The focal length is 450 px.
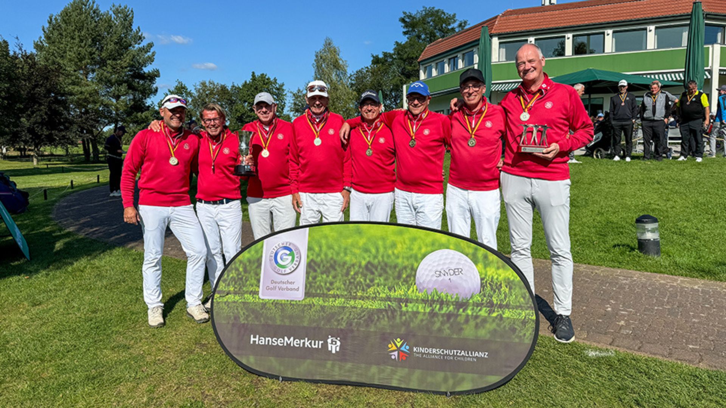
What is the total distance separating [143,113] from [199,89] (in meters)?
20.2

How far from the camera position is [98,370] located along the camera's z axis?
12.1 feet

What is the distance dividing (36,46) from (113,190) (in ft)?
159

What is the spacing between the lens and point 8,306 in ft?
17.5

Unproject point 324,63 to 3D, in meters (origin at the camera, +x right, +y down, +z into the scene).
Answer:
(-4.85, -17.57, 56.03)

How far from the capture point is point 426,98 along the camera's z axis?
14.7 ft

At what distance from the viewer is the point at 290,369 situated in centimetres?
333

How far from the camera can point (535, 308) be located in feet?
9.75

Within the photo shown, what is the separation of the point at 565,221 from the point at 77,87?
52.0 meters

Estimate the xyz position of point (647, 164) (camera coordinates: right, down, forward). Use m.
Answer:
(7.85, -1.10, 12.38)

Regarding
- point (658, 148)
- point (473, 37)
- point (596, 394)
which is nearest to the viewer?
point (596, 394)

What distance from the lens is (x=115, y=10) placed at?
50438mm

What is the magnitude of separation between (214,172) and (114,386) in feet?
6.97

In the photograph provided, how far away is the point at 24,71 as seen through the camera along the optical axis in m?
38.5

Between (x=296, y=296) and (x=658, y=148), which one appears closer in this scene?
(x=296, y=296)

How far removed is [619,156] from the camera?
47.8ft

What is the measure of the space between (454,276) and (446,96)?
41494mm

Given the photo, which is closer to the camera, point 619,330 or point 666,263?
point 619,330

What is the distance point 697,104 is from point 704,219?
6.14m

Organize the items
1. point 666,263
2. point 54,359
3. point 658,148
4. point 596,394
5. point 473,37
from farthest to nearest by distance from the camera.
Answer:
point 473,37 > point 658,148 > point 666,263 > point 54,359 > point 596,394

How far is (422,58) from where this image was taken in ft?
150

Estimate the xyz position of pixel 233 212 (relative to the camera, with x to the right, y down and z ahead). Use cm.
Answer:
(-137, 9, 474)

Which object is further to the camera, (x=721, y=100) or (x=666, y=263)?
(x=721, y=100)
